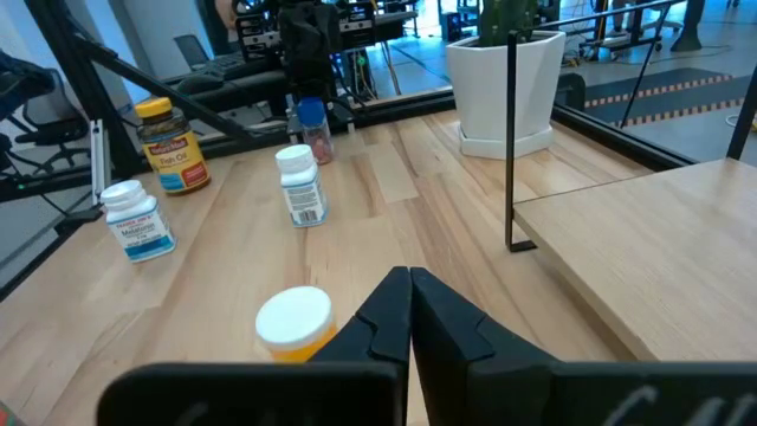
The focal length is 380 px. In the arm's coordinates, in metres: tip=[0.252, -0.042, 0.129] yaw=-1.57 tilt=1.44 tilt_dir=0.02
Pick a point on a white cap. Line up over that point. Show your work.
White cap: at (296, 318)
Going straight down, the gripper lands: below the image
Offset right in the image ~ -0.068 m
Offset up in the image ~ 0.076 m
Image right, in the arm's axes = (cos(yaw), sin(yaw)) = (cos(-1.57), sin(-1.57)) = (0.001, -1.000)
Image up, in the arm's axes = (-sin(yaw), cos(yaw)) = (1.000, 0.001)
Move = offset right * image right + offset up * image up = -0.068 * (0.001, -1.000) + 0.076 * (1.000, 0.001) = (0.076, 0.068) m
New position = tip + move = (0.252, -0.042) + (0.076, 0.068) = (0.328, 0.026) m
Length of the move = sqrt(0.076**2 + 0.068**2) = 0.102 m
Lined up before the move (within 0.02 m)? 0.102 >= 0.02, so no
